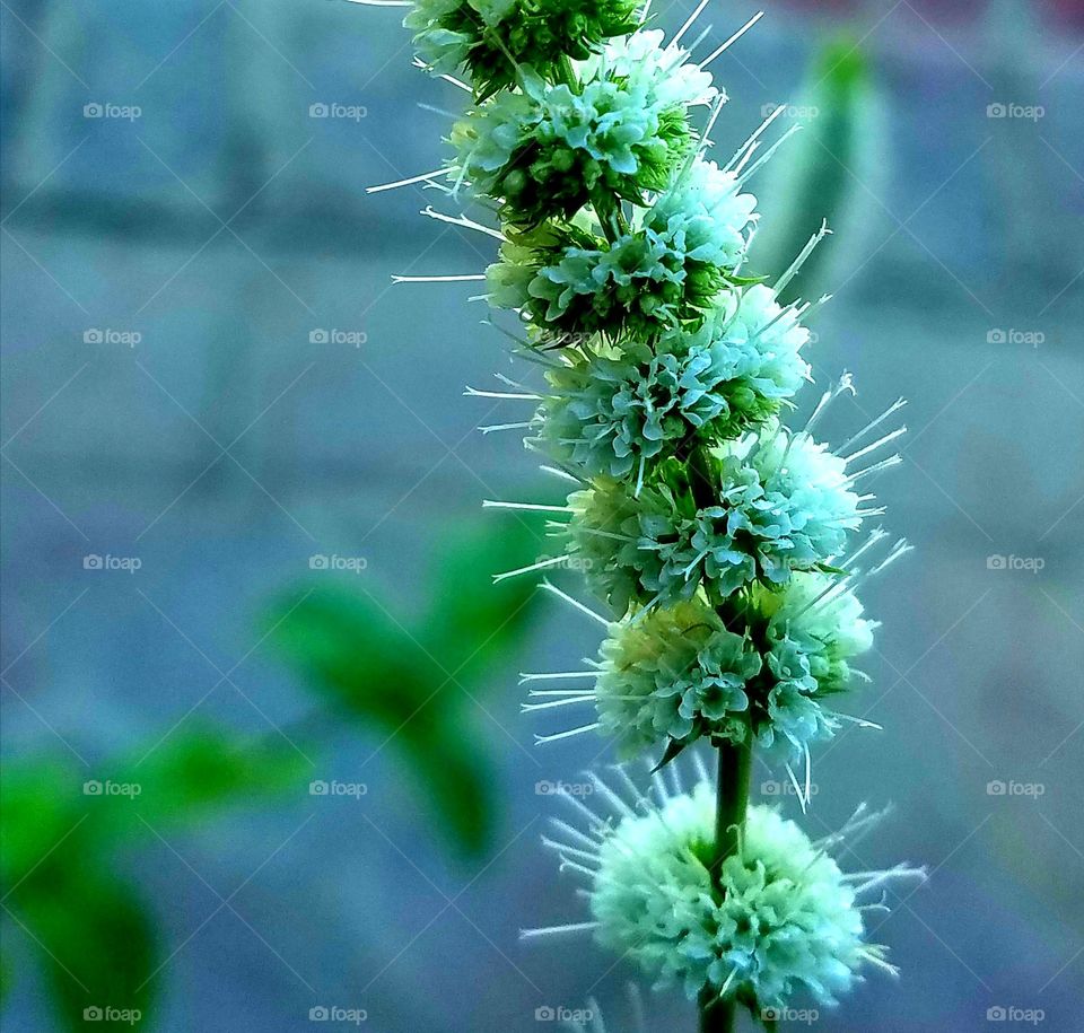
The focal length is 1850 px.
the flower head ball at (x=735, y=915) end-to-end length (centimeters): 1.4
